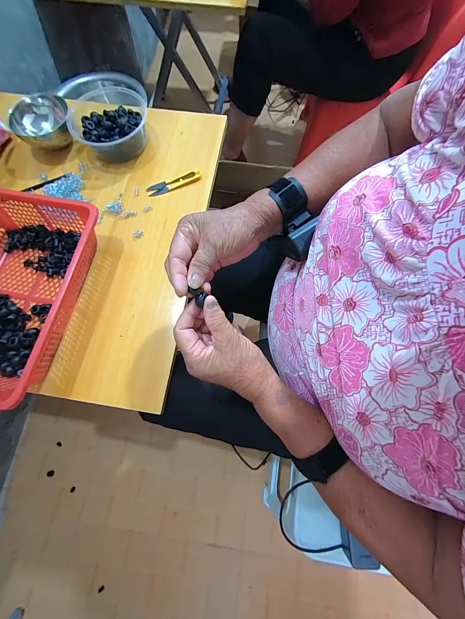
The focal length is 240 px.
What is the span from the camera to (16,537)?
73.0 cm

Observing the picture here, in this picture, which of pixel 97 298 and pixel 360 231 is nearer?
pixel 360 231

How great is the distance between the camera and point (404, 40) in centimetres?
63.2

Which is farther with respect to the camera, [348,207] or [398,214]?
[348,207]

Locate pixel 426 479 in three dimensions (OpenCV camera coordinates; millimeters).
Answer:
(130, 114, 158)

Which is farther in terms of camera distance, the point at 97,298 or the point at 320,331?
the point at 97,298

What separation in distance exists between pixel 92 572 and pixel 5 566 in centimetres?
24.8

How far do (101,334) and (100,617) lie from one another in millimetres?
888

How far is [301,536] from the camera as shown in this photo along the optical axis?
1.644 feet

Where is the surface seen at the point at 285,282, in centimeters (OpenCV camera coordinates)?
(7.3, -3.7, 32.7)

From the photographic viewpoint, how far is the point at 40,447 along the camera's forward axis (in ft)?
2.596

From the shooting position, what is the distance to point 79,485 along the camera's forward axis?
0.776m

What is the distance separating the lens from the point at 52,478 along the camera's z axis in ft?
2.553

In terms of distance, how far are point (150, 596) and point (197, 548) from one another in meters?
0.172

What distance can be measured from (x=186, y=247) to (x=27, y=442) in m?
0.936

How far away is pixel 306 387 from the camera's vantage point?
29.5 cm

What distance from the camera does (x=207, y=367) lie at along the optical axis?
25.5cm

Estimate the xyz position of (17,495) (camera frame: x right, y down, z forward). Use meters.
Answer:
(-0.662, 0.574, 0.758)

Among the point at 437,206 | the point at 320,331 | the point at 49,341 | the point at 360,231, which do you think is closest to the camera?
the point at 437,206

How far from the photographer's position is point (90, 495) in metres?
0.777

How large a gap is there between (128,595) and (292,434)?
0.900m

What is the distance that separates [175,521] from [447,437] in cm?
87.8

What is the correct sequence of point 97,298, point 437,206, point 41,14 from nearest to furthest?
point 437,206
point 97,298
point 41,14
